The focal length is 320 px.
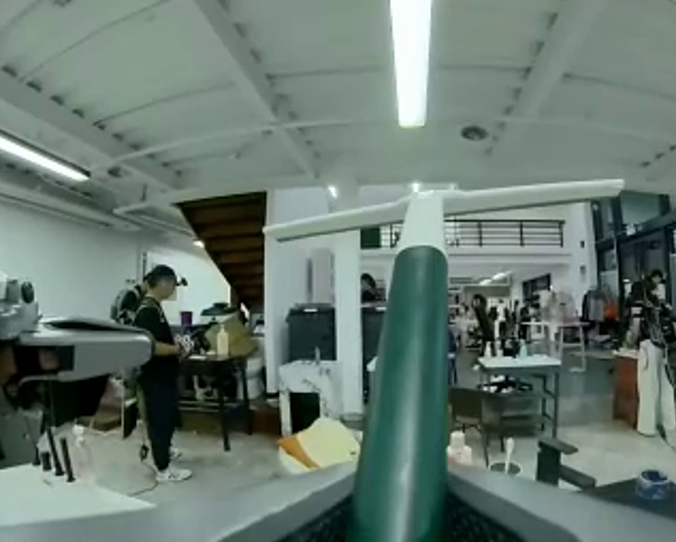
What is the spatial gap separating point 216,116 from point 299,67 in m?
0.983

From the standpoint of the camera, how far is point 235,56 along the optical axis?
1.781 meters

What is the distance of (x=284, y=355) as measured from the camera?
3674mm

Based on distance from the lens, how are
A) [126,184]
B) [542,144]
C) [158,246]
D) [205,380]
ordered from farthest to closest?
[158,246]
[126,184]
[205,380]
[542,144]

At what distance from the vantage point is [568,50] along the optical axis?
52.77 inches

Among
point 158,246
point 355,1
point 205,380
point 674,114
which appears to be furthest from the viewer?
point 158,246

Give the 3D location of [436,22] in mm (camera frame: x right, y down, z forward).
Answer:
(512, -1486, 1607)

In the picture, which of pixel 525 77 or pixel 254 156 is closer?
pixel 525 77

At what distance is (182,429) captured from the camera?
3.289 m

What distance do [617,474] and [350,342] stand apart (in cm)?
261.1

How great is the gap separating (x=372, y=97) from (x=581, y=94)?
65.66 inches

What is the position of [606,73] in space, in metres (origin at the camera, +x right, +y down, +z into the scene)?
(1.823, -1.485, 1.627)

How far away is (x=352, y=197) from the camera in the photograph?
3.328 metres

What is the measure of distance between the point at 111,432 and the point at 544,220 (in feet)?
22.711

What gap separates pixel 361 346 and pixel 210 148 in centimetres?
258.4

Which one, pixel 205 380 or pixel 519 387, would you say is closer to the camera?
pixel 519 387

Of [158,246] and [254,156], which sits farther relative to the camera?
[158,246]

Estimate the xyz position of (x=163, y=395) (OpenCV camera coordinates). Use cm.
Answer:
(-140.9, 94.5, 235.6)

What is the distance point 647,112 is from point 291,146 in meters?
3.157

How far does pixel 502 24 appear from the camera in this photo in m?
1.511

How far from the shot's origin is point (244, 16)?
1.647 metres

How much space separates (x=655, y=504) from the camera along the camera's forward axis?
432 millimetres

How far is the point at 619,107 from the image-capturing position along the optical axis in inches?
75.66
